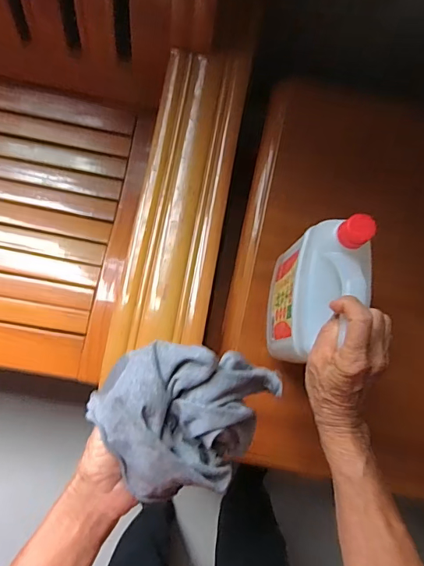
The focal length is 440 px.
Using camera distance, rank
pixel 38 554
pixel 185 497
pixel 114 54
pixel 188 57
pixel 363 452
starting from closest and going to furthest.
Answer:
pixel 38 554 → pixel 363 452 → pixel 188 57 → pixel 114 54 → pixel 185 497

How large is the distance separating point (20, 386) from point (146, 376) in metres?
0.999

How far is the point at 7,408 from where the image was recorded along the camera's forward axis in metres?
1.207

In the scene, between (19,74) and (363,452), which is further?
(19,74)

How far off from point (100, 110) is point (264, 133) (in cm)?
36.3

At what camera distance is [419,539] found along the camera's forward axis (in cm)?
136.2

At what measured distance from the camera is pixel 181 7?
0.576 metres

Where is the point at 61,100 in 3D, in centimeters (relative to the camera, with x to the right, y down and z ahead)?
(-29.3, -35.5, 86.5)

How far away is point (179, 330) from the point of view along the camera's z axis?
0.560 m

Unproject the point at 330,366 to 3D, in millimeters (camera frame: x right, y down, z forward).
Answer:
(107, 75, 399)

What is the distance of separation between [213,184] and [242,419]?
339mm

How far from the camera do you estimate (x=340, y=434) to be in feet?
1.295

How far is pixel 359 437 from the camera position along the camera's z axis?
398 mm

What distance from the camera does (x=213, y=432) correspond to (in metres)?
0.381

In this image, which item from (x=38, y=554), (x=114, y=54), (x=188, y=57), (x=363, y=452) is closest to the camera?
(x=38, y=554)

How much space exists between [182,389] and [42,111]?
0.718 metres

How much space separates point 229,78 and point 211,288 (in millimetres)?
305

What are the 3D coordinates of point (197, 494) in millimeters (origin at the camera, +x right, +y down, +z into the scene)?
(-34, 506, 1059)

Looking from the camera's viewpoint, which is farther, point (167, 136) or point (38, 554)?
point (167, 136)

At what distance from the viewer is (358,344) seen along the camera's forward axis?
37.1 centimetres

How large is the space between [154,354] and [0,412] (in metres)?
1.007

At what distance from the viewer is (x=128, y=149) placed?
0.860 meters

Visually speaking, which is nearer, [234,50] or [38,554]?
[38,554]
